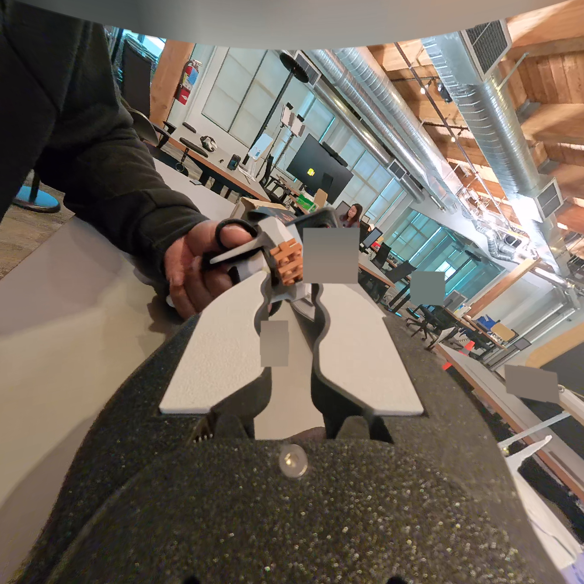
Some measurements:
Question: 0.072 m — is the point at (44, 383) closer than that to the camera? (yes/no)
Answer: No

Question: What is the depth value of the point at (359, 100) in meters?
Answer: ~4.607 m

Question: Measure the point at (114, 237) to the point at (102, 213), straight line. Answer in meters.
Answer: ~0.029 m

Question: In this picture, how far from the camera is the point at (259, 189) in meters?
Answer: ~2.078 m

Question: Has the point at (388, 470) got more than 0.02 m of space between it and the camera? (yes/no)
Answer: Yes

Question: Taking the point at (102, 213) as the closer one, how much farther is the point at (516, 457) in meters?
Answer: ~0.072 m

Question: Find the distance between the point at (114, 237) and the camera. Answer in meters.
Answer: ~0.276 m

